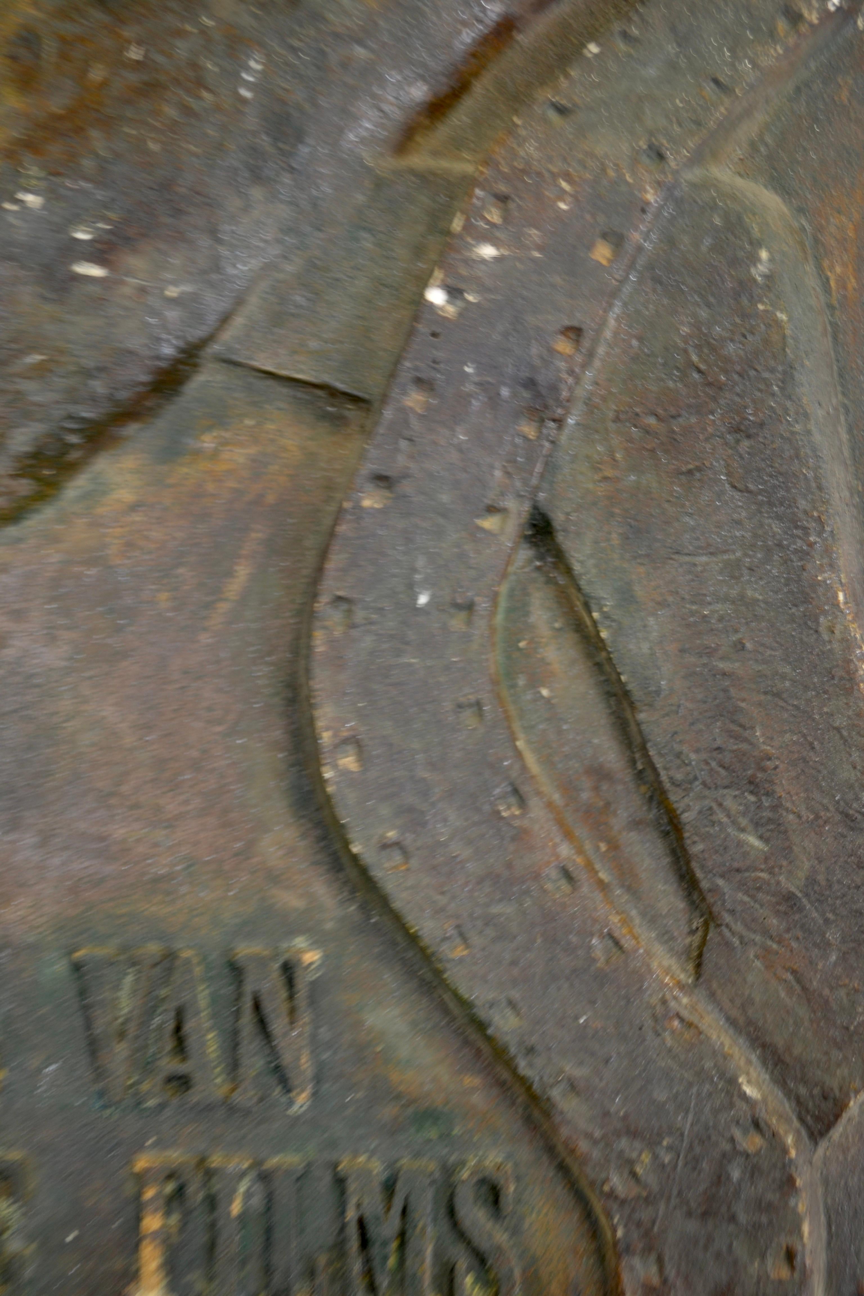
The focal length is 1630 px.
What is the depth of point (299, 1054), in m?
0.285
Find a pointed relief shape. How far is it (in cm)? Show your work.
Location: (593, 751)
Edge pixels: (520, 548), (687, 972)
Size in the image = √((687 - 520)² + (972 - 548)²) = 456 px
Real size ≈ 8.5 cm
Depth = focal length · real size / size in the image = 1630 · 8.5 / 456 = 30.4 cm
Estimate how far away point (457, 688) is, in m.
0.292
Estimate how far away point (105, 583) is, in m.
0.290
